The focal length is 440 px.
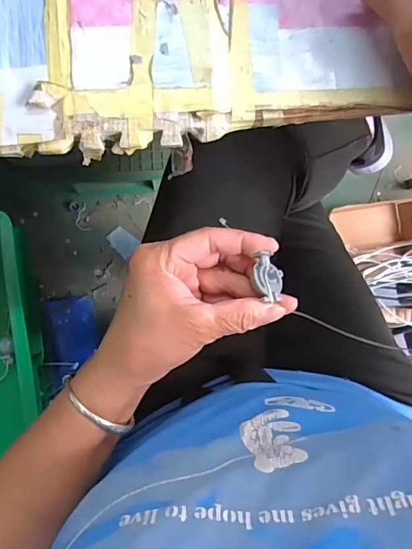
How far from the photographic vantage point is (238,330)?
0.965 feet

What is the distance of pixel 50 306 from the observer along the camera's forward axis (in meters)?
0.721

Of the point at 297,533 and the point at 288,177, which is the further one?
the point at 288,177

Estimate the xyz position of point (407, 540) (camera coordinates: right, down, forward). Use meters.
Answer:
(0.093, 0.122, 0.211)

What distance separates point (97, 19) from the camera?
0.988 feet

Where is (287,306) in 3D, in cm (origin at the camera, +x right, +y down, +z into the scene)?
(5.6, 2.2, 30.6)

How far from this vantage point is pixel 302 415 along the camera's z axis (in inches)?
12.70

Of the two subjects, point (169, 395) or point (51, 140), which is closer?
point (51, 140)

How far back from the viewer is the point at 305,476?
0.255 meters

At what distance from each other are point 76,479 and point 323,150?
0.380 meters

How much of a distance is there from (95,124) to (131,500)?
0.790 feet

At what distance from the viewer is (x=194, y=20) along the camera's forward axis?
1.002 feet

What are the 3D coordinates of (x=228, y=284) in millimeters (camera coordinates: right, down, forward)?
(16, 7, 316)

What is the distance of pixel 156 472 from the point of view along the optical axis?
271 mm

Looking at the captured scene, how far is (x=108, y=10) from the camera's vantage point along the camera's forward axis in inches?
11.89

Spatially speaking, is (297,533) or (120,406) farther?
(120,406)

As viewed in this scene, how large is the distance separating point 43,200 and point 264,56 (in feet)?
2.642

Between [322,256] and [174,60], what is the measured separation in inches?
11.31

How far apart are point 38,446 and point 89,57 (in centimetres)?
27.6

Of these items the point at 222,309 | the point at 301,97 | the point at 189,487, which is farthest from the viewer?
the point at 301,97

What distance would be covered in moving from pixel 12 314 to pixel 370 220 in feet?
2.725

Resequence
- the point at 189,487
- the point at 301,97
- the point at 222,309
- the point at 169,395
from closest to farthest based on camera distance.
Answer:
1. the point at 189,487
2. the point at 222,309
3. the point at 301,97
4. the point at 169,395

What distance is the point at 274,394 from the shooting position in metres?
0.353
